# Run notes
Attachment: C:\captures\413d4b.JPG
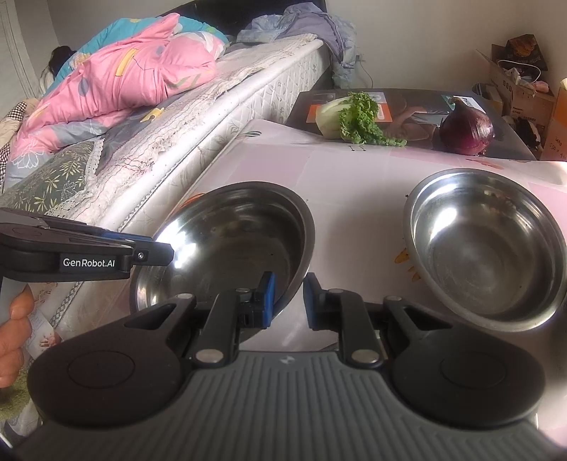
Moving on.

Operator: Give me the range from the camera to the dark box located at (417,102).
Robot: The dark box located at (417,102) sits about 54.4 centimetres away.
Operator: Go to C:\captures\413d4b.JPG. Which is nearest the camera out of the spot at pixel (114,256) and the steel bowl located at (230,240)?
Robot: The spot at pixel (114,256) is nearer the lens.
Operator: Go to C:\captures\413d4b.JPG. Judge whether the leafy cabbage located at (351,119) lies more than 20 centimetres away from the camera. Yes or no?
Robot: yes
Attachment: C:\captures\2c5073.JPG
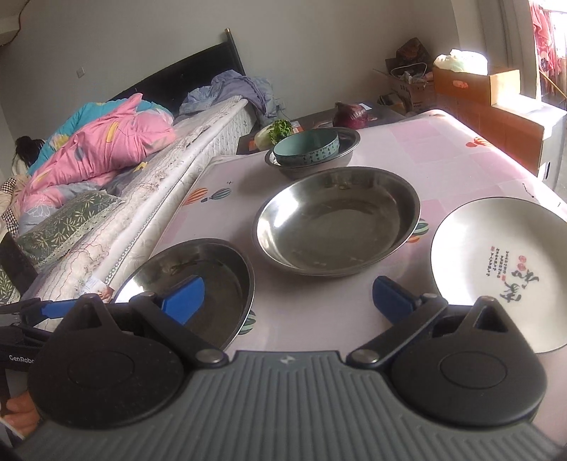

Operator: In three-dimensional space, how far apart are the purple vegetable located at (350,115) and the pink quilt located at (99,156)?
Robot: Around 80.9 centimetres.
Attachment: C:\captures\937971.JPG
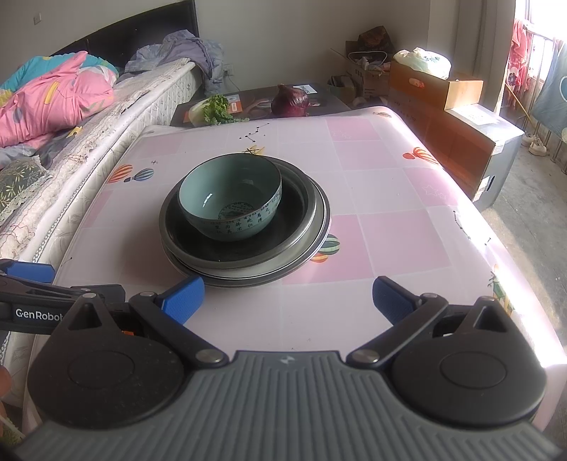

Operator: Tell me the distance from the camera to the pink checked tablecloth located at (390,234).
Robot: Close to 30.8 centimetres.
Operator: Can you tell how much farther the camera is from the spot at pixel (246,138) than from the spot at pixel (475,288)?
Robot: Looks like 26.1 centimetres.
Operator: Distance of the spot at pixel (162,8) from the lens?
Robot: 122.8 centimetres.
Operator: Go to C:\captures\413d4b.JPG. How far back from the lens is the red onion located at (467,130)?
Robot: The red onion located at (467,130) sits about 33.4 centimetres away.
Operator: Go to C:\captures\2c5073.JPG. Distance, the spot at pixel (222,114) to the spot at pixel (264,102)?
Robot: About 50.4 centimetres.
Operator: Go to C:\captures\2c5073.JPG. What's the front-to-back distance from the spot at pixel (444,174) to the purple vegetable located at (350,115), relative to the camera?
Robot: My estimate is 30.2 centimetres.
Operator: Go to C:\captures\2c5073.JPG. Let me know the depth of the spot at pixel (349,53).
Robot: I'd say 159.7 centimetres.
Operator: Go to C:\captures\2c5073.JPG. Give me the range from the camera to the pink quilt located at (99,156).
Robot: The camera is 71.8 centimetres from the pink quilt located at (99,156).
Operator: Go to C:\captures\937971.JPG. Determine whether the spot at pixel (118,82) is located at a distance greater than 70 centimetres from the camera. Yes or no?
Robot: yes
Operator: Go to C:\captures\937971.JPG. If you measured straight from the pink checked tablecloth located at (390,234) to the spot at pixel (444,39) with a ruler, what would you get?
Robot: Just about 146.5 centimetres.
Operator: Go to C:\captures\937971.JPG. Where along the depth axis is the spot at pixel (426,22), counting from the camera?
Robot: The depth is 100.4 centimetres.
